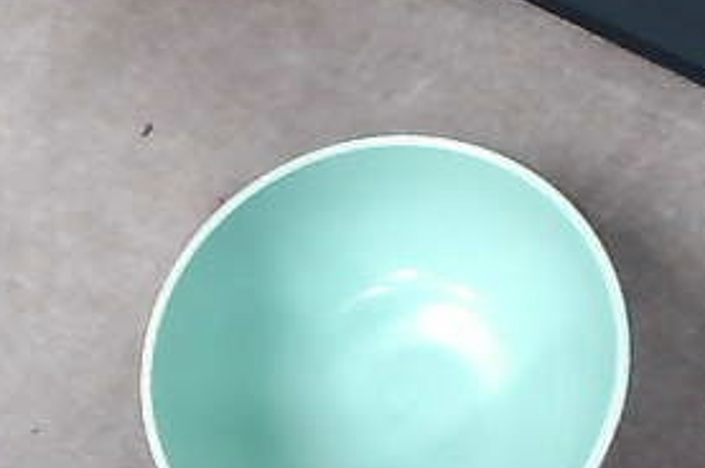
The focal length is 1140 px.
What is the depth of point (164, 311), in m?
0.299
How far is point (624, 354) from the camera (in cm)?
25.3
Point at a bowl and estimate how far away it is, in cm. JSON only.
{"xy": [388, 362], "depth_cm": 33.5}
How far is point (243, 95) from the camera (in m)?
0.394
